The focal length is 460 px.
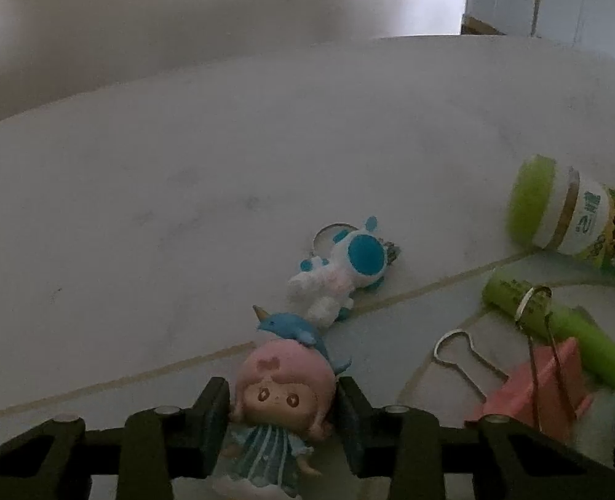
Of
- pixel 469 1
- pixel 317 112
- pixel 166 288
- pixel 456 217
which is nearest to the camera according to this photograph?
pixel 166 288

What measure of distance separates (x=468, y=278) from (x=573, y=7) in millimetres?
2363

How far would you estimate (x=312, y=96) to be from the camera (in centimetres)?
33.0

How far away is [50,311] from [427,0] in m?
1.184

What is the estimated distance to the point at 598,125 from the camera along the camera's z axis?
1.054 ft

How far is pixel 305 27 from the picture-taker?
100.9cm

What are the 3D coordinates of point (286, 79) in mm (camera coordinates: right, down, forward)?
(-16, -137, 353)

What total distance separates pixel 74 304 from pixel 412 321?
155 mm

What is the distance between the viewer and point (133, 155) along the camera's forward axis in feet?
0.926

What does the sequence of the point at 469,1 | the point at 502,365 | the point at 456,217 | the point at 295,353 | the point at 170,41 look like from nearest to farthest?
the point at 295,353 < the point at 502,365 < the point at 456,217 < the point at 170,41 < the point at 469,1

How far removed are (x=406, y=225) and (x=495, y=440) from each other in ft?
0.518

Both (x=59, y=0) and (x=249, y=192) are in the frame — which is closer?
(x=249, y=192)

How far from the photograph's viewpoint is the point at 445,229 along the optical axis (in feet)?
0.758

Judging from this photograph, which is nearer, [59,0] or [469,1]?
[59,0]

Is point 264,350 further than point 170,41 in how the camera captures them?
No

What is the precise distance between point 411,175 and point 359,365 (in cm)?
13.0

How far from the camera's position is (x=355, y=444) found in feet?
0.350

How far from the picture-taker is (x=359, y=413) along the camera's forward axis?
111 millimetres

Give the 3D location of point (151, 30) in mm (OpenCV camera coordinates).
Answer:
(-329, -481, 878)

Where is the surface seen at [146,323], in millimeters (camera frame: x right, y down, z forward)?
(-70, 31, 191)

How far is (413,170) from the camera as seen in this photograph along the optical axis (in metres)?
0.266

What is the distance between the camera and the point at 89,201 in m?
0.252
